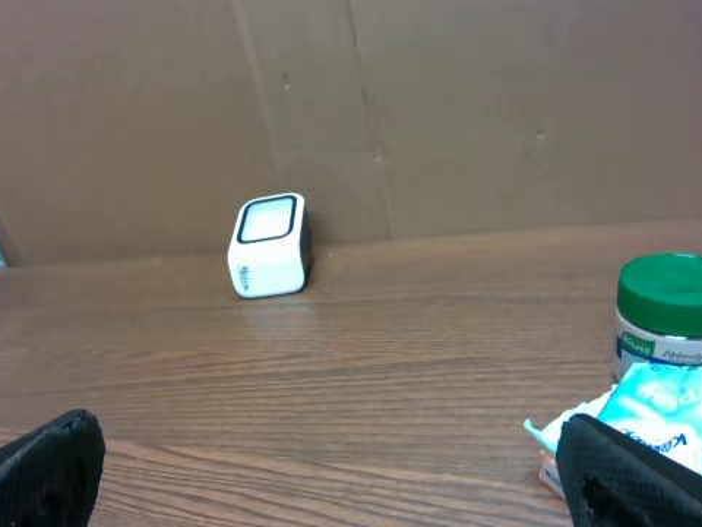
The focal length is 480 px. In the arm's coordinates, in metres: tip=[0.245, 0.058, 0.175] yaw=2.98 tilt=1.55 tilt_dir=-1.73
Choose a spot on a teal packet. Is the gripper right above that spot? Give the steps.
Teal packet: at (673, 417)
Where the gripper would land: below the picture
Offset right in the picture ≈ 0.131 m
Offset up in the picture ≈ 0.089 m
Picture right, in the arm's axes = (cos(yaw), sin(yaw)) = (cos(2.98), sin(2.98)) = (-0.987, 0.161)
Picture up, in the arm's axes = (-sin(yaw), cos(yaw)) = (-0.161, -0.987)
Move = offset right · picture right + offset up · picture up = 0.131 · (-0.987, 0.161) + 0.089 · (-0.161, -0.987) = (-0.144, -0.067) m
Goal = tip + move = (0.245, 0.058) + (-0.144, -0.067) = (0.101, -0.009) m
Length of the move = √((-0.144)² + (-0.067)²) = 0.159 m
Lined up (within 0.02 m)? 0.159 ≥ 0.02, so no
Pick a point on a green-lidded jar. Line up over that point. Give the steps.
Green-lidded jar: at (680, 311)
Where the gripper would land: below the picture
Offset right in the picture ≈ 0.181 m
Offset up in the picture ≈ 0.164 m
Picture right, in the arm's axes = (cos(yaw), sin(yaw)) = (cos(2.98), sin(2.98)) = (-0.987, 0.161)
Picture up, in the arm's axes = (-sin(yaw), cos(yaw)) = (-0.161, -0.987)
Move = offset right · picture right + offset up · picture up = 0.181 · (-0.987, 0.161) + 0.164 · (-0.161, -0.987) = (-0.205, -0.133) m
Goal = tip + move = (0.245, 0.058) + (-0.205, -0.133) = (0.040, -0.075) m
Length of the move = √((-0.205)² + (-0.133)²) = 0.244 m
Lined up already (within 0.02 m)? 0.244 ≥ 0.02, so no
